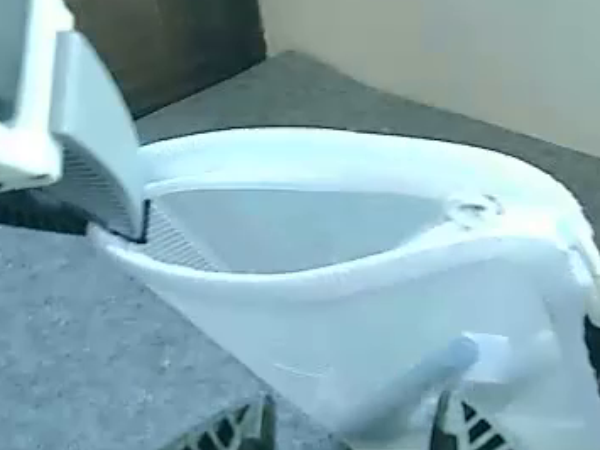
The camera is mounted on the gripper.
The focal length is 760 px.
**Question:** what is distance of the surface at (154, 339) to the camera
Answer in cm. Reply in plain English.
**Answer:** The range from the camera to the surface at (154, 339) is 44.7 cm.

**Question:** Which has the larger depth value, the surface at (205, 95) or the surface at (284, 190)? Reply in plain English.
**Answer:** Of the two, the surface at (205, 95) and the surface at (284, 190), the farther is the surface at (205, 95).

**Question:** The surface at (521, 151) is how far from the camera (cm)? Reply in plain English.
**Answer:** From the look of it, the surface at (521, 151) is 55.7 cm from the camera.

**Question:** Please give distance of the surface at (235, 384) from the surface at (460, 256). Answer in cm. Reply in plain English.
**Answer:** The actual distance between the surface at (235, 384) and the surface at (460, 256) is close to 25.2 cm.

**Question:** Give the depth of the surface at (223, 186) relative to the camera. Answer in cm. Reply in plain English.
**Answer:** Looking through the camera, the surface at (223, 186) is about 20.6 cm away.

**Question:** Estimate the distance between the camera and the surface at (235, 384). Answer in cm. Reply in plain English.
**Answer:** The range from the camera to the surface at (235, 384) is 40.5 cm.

